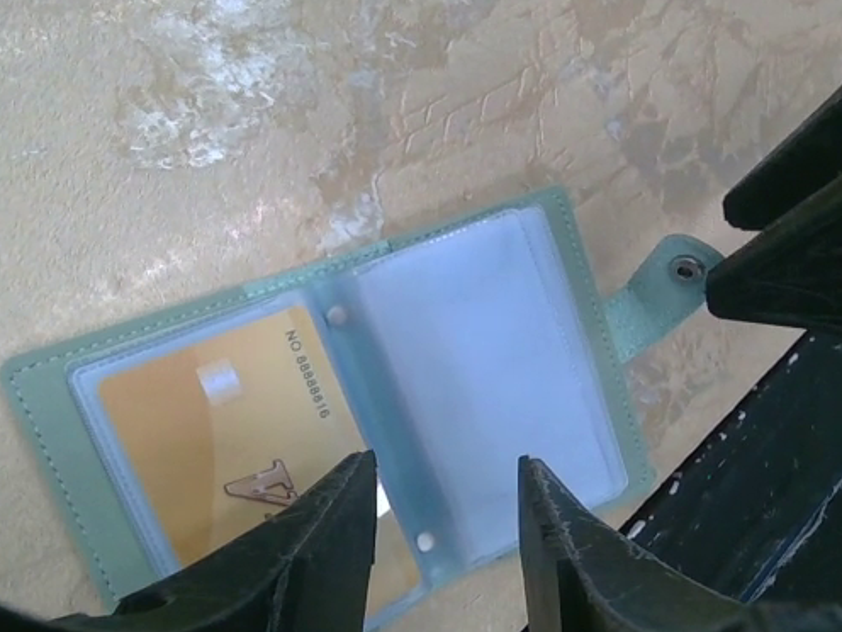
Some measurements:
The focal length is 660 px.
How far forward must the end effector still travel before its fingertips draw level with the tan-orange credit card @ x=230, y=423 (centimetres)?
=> 1.8 centimetres
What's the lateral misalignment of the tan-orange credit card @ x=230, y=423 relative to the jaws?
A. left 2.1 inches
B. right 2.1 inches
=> A
